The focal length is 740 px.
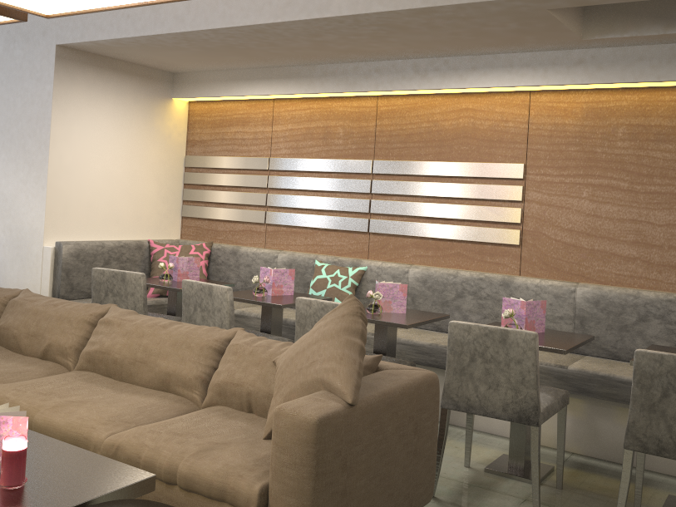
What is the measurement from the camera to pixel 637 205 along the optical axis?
414 cm

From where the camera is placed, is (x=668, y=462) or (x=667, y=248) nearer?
(x=668, y=462)

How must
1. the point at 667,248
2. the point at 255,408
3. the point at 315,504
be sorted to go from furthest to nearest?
the point at 667,248 → the point at 255,408 → the point at 315,504

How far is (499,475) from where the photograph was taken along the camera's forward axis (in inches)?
139

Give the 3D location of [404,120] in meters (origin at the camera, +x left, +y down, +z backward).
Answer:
(-0.45, -0.90, -4.91)

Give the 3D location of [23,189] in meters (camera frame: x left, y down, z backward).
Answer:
(2.18, -0.45, -5.07)

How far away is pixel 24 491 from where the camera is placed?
203 centimetres

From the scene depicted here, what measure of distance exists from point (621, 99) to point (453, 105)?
104 cm

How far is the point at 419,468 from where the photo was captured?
8.86ft

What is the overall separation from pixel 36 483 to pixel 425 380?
52.2 inches

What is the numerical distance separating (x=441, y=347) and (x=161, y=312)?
212cm

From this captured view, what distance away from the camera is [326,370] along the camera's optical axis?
7.96 ft

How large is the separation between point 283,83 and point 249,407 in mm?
2963

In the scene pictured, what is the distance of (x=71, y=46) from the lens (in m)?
4.92

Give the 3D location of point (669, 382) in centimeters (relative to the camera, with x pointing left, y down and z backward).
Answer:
(-119, 46, -269)

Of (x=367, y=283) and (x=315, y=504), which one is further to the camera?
(x=367, y=283)

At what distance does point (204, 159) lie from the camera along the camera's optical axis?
19.2 feet

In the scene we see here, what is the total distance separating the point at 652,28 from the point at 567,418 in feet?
6.78

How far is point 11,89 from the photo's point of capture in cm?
514

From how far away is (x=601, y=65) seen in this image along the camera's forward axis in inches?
159

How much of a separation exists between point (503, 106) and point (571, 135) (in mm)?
467

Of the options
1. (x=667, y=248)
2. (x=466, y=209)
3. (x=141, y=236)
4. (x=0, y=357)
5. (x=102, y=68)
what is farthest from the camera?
(x=141, y=236)

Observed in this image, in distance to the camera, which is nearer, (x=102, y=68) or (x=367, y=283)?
(x=367, y=283)
